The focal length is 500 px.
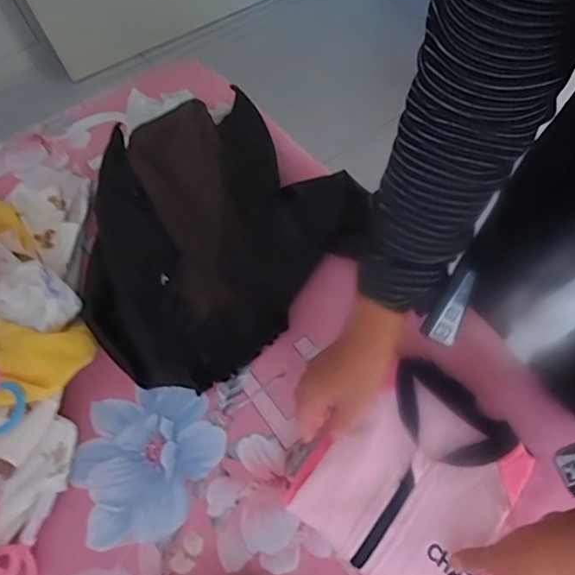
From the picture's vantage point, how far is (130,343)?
577 millimetres

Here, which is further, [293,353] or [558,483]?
[293,353]

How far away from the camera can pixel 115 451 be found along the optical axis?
0.58 metres

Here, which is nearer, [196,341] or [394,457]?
[394,457]

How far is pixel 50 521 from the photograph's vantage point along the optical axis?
1.795ft

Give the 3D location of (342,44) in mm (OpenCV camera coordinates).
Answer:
(225, -1000, 1985)

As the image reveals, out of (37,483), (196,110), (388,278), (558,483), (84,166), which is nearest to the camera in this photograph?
(388,278)

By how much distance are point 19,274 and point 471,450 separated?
1.731 feet

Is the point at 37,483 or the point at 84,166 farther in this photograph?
the point at 84,166

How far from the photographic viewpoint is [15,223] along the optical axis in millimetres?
695

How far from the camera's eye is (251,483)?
54.5cm

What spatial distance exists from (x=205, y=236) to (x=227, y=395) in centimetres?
18.6

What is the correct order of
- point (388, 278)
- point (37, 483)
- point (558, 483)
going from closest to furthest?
point (388, 278), point (558, 483), point (37, 483)

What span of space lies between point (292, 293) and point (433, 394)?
203 millimetres

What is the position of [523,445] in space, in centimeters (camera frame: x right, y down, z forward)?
(24.1, 16.0, 50.5)

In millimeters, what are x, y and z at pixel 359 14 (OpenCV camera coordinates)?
(293, -1118, 1955)

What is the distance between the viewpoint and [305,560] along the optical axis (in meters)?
0.51

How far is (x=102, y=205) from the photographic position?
2.180 feet

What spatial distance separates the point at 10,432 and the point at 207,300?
225 mm

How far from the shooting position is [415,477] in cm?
49.7

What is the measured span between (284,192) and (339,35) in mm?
1591

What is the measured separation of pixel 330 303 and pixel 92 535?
13.14 inches

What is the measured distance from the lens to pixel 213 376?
0.59 m
